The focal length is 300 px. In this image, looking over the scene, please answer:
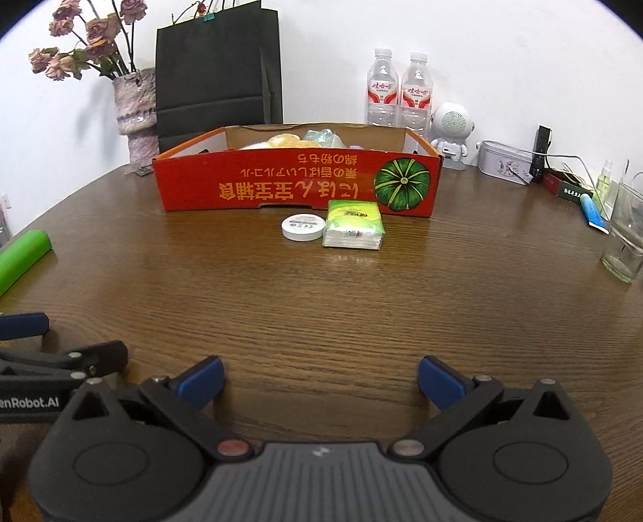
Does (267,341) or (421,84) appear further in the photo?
(421,84)

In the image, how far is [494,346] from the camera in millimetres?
163

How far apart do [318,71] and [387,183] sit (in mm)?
400

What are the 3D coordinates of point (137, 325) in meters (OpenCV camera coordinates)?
(-0.127, 0.025, 0.177)

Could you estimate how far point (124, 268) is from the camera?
23.3cm

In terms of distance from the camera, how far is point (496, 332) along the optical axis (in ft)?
0.565

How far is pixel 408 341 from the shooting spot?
6.67 inches

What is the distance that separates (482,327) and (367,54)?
559 millimetres

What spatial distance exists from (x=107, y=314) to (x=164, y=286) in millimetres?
52

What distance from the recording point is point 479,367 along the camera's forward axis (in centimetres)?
15.2

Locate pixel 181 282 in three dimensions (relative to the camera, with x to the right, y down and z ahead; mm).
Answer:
(-109, -6, 215)

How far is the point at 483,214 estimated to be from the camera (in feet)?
1.062

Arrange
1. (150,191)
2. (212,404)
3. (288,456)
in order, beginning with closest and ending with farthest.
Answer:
(288,456) → (212,404) → (150,191)

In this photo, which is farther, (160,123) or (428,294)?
(160,123)

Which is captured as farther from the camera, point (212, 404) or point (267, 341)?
point (267, 341)

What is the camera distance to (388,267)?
0.753 ft

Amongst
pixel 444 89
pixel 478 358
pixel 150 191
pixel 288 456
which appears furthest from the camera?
pixel 444 89

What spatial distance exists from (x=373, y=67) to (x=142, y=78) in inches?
18.89

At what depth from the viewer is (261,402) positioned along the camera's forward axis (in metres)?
0.139

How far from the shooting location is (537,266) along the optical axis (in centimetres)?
23.6

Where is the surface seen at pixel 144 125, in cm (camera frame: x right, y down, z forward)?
(-38.1, -35.6, 49.0)

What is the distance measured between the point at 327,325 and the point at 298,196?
0.565ft

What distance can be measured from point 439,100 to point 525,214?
0.312 m
